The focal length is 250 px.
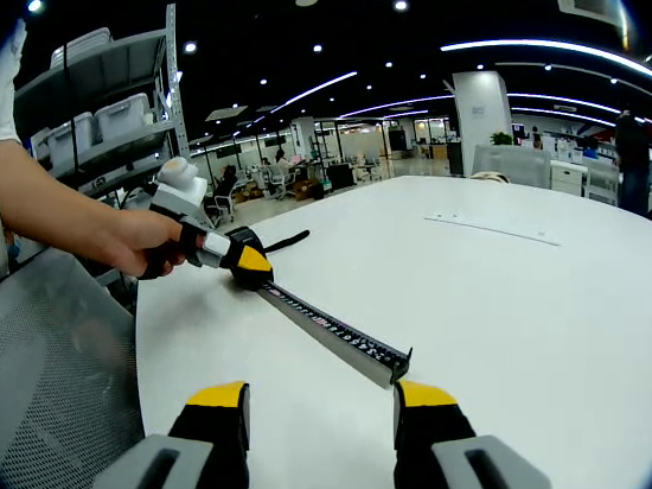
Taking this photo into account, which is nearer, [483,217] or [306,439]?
[306,439]

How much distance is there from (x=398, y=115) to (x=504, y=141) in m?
3.544

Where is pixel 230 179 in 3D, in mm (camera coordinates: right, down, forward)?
(-1802, -1257, 4433)

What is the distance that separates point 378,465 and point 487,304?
0.199 metres

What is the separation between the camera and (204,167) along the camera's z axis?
5.340 metres

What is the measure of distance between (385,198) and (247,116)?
586.3 cm

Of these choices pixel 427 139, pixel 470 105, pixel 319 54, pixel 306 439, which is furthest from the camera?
pixel 427 139

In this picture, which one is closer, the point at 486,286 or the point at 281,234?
the point at 486,286

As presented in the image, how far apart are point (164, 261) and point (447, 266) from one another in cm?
37.9

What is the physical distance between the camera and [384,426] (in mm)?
133

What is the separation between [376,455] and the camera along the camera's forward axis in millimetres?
113

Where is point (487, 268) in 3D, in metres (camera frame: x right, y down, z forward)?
(0.218, 0.028, 0.286)

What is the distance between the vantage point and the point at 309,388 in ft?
0.578

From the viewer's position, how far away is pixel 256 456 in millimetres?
120

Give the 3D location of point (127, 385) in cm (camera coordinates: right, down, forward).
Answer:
(-23.7, 16.0, 19.1)

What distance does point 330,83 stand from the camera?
4.487m

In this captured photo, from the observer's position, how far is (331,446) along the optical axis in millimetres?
125

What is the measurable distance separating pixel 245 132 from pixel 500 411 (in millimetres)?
6471

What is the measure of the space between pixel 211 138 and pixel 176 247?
6205mm

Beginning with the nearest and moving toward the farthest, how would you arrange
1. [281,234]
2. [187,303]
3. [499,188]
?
[187,303]
[281,234]
[499,188]

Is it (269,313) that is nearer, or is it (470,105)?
(269,313)

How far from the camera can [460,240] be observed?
1.251ft

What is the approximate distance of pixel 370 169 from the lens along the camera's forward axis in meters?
5.305
